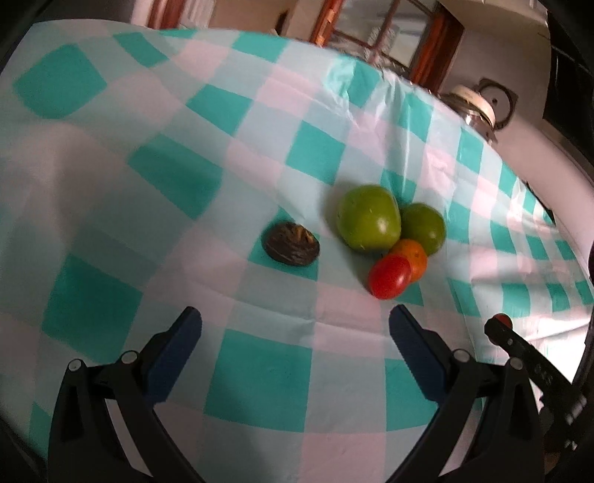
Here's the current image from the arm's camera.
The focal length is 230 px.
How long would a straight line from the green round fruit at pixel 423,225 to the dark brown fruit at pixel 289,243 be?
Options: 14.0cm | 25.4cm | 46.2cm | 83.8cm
14.0cm
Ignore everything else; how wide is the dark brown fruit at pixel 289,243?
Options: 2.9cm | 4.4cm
4.4cm
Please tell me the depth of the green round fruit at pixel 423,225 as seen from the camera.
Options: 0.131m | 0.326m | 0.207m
0.207m
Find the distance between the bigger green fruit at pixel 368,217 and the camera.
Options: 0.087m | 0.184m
0.184m
